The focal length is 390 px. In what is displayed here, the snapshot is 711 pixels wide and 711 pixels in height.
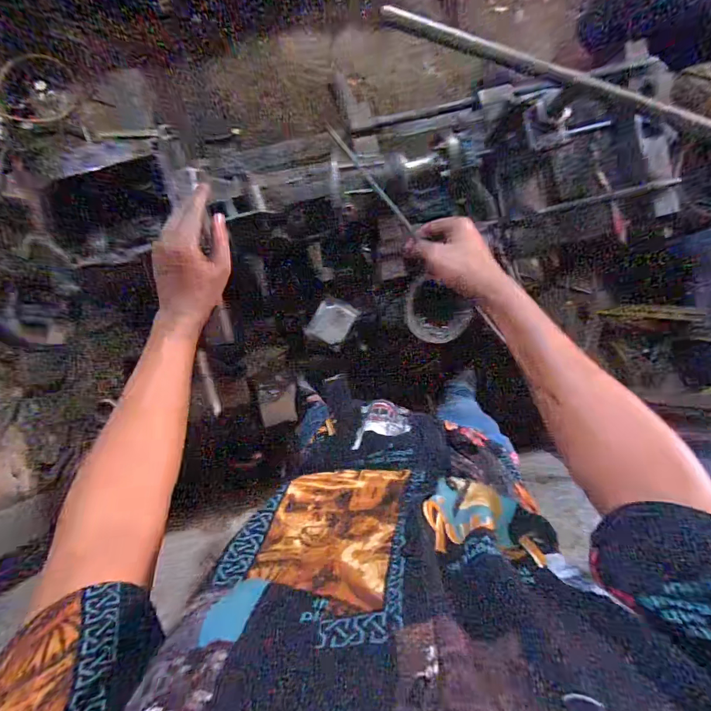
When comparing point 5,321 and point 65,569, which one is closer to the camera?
point 65,569

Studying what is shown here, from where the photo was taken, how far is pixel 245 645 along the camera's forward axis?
207 millimetres

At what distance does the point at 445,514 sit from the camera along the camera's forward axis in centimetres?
30.2

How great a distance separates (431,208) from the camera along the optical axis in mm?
734

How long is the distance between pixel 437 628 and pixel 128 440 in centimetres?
28.1

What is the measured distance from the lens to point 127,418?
1.118 feet

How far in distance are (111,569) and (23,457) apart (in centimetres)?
125.2

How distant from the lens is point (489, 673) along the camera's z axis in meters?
0.168

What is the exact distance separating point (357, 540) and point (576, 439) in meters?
0.204

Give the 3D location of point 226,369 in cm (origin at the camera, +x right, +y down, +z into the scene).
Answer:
(-24.2, 2.7, 72.8)

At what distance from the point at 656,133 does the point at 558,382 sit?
0.624 metres

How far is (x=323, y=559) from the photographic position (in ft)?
0.896

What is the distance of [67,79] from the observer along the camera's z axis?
47.15 inches

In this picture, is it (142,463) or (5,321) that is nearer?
(142,463)

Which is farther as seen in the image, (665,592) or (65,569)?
(65,569)

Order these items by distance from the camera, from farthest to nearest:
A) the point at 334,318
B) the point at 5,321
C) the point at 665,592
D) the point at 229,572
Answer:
the point at 5,321
the point at 334,318
the point at 229,572
the point at 665,592

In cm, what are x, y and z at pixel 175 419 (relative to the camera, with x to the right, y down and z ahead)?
(-17.9, 6.3, 38.5)

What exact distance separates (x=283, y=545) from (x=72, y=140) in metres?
1.585

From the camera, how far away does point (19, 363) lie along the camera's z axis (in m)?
1.199

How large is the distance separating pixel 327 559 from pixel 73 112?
1.601m

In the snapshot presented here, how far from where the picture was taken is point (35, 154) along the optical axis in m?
1.270

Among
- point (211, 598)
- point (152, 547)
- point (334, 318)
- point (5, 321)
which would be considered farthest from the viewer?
point (5, 321)

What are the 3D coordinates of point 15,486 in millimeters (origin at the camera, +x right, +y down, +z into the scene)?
(-1014, 390, 1159)
